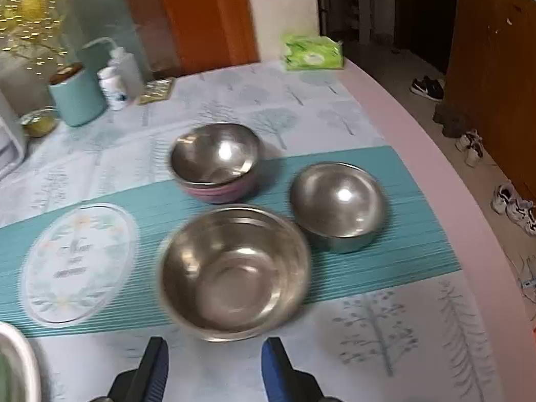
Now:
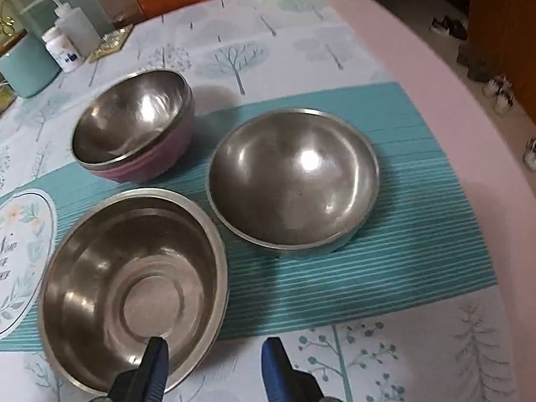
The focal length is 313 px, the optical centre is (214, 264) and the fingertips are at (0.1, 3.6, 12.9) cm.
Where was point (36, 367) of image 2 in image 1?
[122, 343]
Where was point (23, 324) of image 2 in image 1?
[106, 309]
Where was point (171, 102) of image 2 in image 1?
[246, 147]
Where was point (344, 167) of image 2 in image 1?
[366, 198]
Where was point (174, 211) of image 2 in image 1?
[264, 221]
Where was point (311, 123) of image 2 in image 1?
[346, 172]
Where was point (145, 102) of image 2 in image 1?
[224, 145]
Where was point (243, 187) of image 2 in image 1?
[308, 208]
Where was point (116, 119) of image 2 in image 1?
[202, 153]
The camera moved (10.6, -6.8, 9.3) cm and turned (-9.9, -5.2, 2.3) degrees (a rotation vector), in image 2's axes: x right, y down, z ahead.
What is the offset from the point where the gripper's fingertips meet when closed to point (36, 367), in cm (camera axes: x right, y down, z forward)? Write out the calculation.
Match in image 1: (122, 343)
Lens distortion: too large to triangulate
Depth by eye ≈ 25.6 cm
Right of the camera ≈ -17.3 cm
Down from the camera ≈ 10.0 cm
Offset = (right, down, depth) − fingertips = (-17.3, 10.0, 25.6) − (0.1, 3.6, 12.9) = (-17.4, 6.4, 12.7) cm
Is that point where the fingertips would close? no
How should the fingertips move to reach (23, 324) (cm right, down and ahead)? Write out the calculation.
Match in image 1: (106, 309)
Lens distortion: too large to triangulate
Depth by eye ≈ 28.1 cm
Right of the camera ≈ -20.1 cm
Down from the camera ≈ 6.4 cm
Offset = (right, down, depth) − fingertips = (-20.1, 6.4, 28.1) − (0.1, 3.6, 12.9) = (-20.2, 2.8, 15.2) cm
Is that point where the fingertips would close? no
